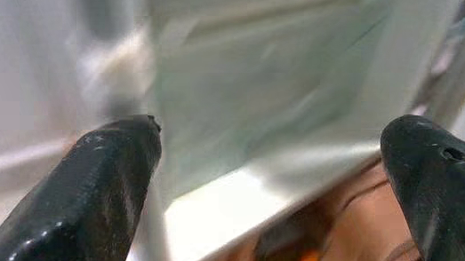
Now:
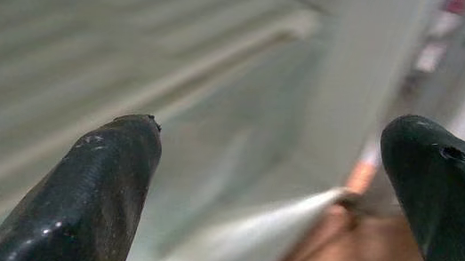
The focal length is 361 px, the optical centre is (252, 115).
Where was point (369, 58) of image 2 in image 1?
[419, 22]
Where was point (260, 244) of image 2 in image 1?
[318, 168]
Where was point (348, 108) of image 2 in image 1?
[400, 67]
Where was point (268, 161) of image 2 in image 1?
[328, 114]
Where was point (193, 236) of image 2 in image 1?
[267, 153]
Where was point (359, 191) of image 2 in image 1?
hidden
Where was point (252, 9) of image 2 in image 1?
out of view
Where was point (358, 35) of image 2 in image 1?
[413, 4]
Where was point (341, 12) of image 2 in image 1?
out of view
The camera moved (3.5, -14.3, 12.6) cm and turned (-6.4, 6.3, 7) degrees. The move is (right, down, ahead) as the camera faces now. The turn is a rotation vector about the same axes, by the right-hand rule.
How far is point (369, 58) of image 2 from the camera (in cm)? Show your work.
Same point in image 1: (419, 22)
Lens distortion: small
With the camera's turn undone = (419, 22) rotated by (6.4, -6.3, -7) degrees = (364, -35)
Disparity in y = -35 - 58 = -93 px
Pixels from centre = -35 - 115 = -150 px
Depth = (focal length · move down - pixels from centre · move ahead) / disparity = (361 · (-14.3) - (-150) · 12.6) / (-93) = (-5162.3 - (-1890)) / (-93) = -3272.3 / (-93) = 35.2 cm
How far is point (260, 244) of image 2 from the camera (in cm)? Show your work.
Same point in image 1: (318, 168)
Lens distortion: small
With the camera's turn undone = (318, 168) rotated by (6.4, -6.3, -7) degrees = (281, 121)
Disparity in y = 121 - 244 = -123 px
Pixels from centre = 121 - 115 = 6 px
Depth = (focal length · move down - pixels from centre · move ahead) / disparity = (361 · (-14.3) - 6 · 12.6) / (-123) = (-5162.3 - 75.6) / (-123) = -5237.9 / (-123) = 42.6 cm
